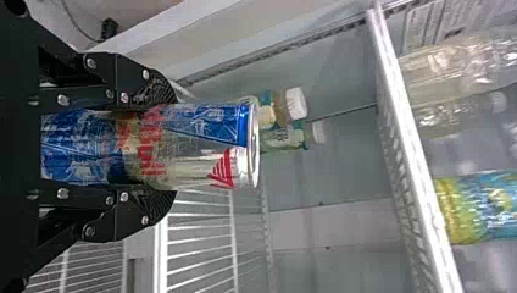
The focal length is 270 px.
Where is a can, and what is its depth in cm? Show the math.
Position in the image: (183, 145)
Endpoints: (150, 110), (150, 184)
Size in pixels = 184 − 110 = 74 px
True size ≈ 4.3 cm
Depth = focal length × true size ÷ size in pixels = 270 × 4.3 ÷ 74 = 15.7 cm
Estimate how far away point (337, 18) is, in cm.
31.0
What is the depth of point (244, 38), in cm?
32.6
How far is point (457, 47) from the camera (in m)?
0.258
